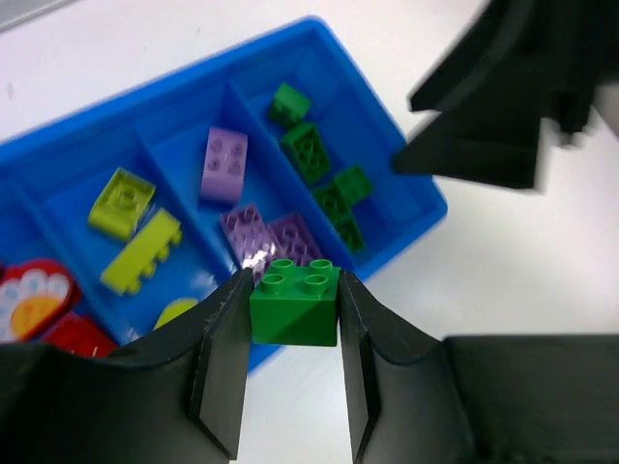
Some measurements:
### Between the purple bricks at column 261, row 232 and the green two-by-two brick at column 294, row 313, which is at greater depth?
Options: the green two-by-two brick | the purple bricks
the purple bricks

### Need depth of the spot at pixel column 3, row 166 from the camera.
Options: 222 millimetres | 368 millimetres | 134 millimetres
222 millimetres

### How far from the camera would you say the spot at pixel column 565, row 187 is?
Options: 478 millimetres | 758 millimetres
478 millimetres

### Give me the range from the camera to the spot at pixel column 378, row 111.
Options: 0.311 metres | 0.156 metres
0.311 metres

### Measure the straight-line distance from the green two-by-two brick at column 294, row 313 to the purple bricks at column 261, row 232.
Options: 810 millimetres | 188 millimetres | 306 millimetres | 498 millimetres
188 millimetres

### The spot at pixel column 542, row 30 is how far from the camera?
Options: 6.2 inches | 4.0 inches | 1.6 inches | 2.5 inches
6.2 inches

